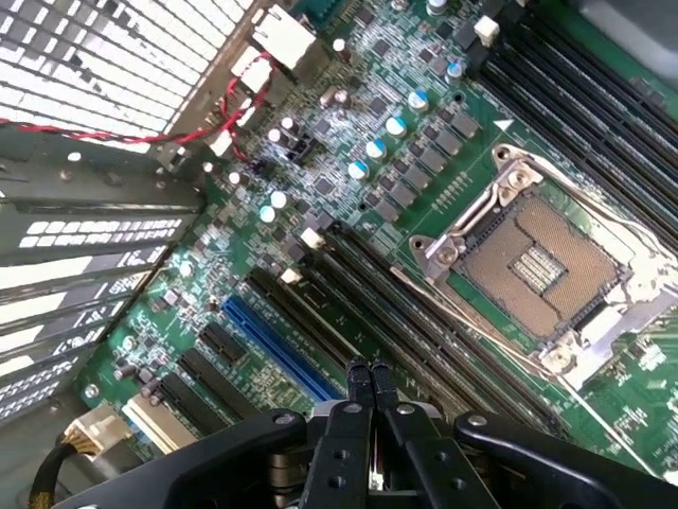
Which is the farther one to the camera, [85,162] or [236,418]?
[236,418]

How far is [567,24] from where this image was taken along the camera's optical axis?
177 mm

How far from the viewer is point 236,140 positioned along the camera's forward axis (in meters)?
0.20

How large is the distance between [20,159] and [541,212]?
0.20 meters

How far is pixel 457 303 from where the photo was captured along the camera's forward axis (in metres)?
0.20

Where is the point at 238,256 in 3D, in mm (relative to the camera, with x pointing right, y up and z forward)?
(-52, 2, 220)

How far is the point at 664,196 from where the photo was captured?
0.570ft

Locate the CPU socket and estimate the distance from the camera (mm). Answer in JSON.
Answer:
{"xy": [540, 265], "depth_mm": 189}

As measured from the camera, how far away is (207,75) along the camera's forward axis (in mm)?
176

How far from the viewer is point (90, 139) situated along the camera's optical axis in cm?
15.2

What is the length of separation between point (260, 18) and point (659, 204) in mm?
187

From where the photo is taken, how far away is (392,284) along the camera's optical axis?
7.88 inches

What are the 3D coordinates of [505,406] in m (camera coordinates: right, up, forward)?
(0.079, -0.069, 0.194)

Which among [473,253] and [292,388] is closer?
[473,253]

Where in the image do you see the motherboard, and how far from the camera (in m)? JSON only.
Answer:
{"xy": [350, 191], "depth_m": 0.204}

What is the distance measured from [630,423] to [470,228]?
115 mm

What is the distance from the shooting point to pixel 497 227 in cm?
19.0

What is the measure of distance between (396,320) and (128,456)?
7.07 inches

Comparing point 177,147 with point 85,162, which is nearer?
point 85,162
